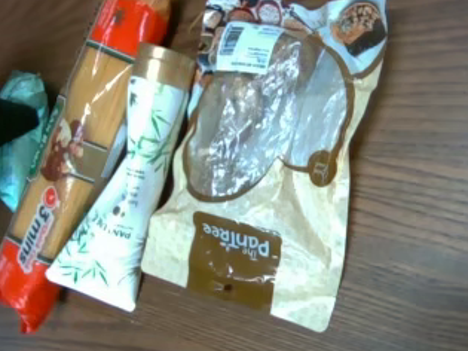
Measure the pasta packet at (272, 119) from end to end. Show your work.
Physical size ~ 22.0 cm
Opposite edges: (234, 301), (297, 4)
Apparent size = sqrt((297 - 234)**2 + (301 - 4)**2) = 304 px
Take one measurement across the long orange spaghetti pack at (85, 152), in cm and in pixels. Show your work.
Physical size ~ 5.4 cm
Opposite edges: (47, 137), (113, 163)
Apparent size = sqrt((113 - 47)**2 + (163 - 137)**2) = 71 px
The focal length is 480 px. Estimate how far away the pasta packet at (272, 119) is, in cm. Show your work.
Depth = focal length * physical size / apparent size = 480 * 22.0 / 304 = 34.7 cm
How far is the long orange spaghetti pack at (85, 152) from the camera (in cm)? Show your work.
Depth = focal length * physical size / apparent size = 480 * 5.4 / 71 = 36.5 cm
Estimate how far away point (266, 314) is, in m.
0.36
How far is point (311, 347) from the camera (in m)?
0.34
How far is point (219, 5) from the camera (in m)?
0.36
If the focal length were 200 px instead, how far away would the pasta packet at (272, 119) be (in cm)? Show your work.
Depth = focal length * physical size / apparent size = 200 * 22.0 / 304 = 14.5 cm
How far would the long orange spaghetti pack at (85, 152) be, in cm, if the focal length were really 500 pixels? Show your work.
Depth = focal length * physical size / apparent size = 500 * 5.4 / 71 = 38.0 cm
